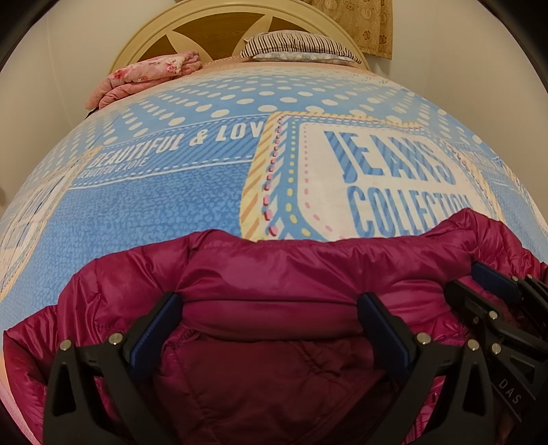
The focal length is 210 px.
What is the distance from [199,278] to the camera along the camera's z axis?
0.100m

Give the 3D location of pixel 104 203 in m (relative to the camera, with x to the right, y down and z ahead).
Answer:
(-0.164, -0.027, 0.159)

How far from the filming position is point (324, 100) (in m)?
0.304

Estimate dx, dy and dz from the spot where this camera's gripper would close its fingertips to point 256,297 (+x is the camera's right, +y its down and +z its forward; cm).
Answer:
(-0.6, -0.4, -3.5)

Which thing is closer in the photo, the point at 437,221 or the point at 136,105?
the point at 437,221

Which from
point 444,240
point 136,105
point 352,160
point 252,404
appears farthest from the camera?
point 136,105

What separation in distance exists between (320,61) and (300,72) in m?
0.434

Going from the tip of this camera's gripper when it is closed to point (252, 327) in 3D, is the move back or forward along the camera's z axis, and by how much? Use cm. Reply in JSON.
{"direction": "back", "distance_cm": 3.9}

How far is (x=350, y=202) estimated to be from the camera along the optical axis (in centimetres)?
15.0

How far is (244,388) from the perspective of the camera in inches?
2.80

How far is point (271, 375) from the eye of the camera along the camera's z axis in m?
0.076

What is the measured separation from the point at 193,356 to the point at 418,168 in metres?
0.254

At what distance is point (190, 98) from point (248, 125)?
23.4cm

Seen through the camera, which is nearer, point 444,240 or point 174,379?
point 174,379

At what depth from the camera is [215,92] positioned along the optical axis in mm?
363

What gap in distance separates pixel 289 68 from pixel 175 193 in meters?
0.669

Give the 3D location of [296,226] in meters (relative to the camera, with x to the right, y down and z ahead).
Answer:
(0.018, -0.003, 0.137)

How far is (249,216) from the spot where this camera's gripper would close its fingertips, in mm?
48

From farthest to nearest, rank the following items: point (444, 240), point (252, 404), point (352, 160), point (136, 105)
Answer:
point (136, 105) > point (352, 160) > point (444, 240) > point (252, 404)

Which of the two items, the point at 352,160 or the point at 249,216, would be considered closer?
the point at 249,216

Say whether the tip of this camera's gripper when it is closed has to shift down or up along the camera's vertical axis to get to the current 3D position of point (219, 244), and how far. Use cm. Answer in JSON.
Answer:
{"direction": "up", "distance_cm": 2.8}

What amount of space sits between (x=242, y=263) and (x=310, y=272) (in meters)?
0.033

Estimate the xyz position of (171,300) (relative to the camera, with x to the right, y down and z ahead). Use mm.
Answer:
(-48, 33, 89)

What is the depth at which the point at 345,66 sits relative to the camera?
2.264 feet

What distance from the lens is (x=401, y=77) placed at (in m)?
0.699

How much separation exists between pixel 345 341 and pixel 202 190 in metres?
0.146

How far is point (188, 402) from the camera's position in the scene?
2.55 inches
